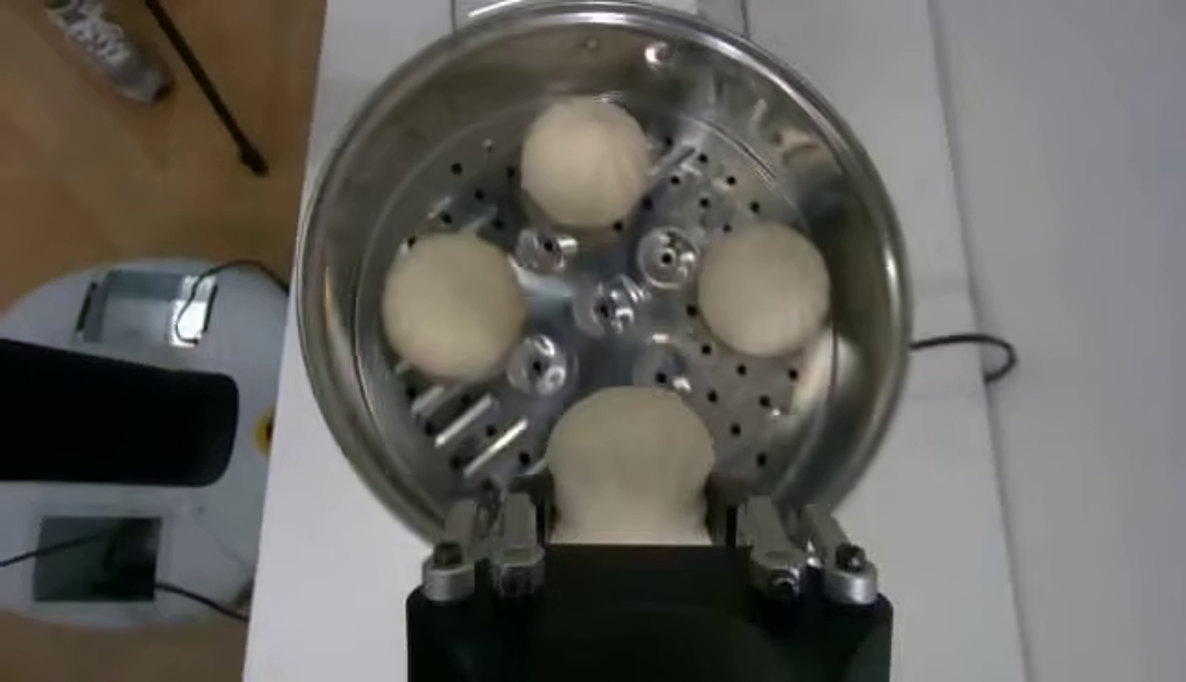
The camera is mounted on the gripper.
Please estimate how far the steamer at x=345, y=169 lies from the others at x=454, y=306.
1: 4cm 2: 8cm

2

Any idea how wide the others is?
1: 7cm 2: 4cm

1

